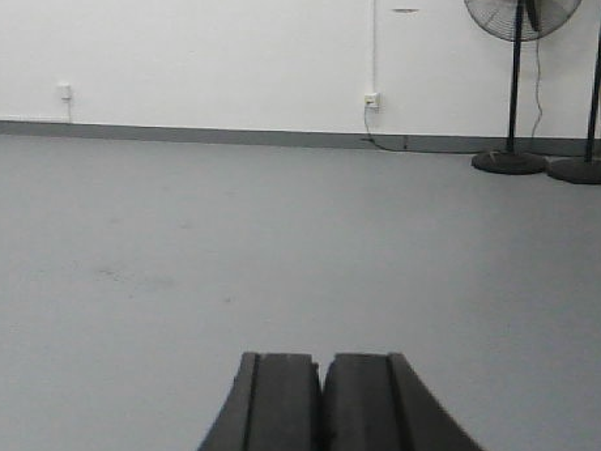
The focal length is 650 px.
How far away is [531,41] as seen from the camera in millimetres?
3423

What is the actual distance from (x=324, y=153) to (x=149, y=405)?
2.390 metres

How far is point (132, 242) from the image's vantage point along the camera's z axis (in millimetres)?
2642

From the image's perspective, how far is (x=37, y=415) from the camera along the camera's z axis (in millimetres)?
1623

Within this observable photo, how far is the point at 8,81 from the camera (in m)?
4.358

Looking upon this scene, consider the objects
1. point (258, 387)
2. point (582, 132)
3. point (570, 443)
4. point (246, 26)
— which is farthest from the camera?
point (246, 26)

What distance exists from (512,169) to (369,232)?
3.587 feet

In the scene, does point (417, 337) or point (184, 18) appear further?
point (184, 18)

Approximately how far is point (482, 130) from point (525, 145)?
253 millimetres

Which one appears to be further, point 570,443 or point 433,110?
point 433,110

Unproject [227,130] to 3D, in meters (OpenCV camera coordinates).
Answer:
(-0.454, -0.599, 4.075)

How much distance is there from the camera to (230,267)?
93.75 inches

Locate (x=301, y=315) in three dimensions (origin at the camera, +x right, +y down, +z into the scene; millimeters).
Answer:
(2, 283, 2024)

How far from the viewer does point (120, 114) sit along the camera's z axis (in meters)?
4.236

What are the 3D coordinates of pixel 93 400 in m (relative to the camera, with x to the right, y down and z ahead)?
(-0.523, 0.444, 1.664)

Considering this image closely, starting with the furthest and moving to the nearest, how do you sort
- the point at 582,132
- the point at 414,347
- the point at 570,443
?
the point at 582,132, the point at 414,347, the point at 570,443

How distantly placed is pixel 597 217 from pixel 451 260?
2.592 ft

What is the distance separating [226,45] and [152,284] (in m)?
2.075

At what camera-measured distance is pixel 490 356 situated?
5.823 ft

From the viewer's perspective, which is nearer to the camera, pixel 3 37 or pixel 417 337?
pixel 417 337

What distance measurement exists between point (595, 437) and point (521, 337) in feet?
1.398

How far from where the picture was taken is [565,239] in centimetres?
249.2

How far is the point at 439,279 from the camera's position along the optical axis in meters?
2.226
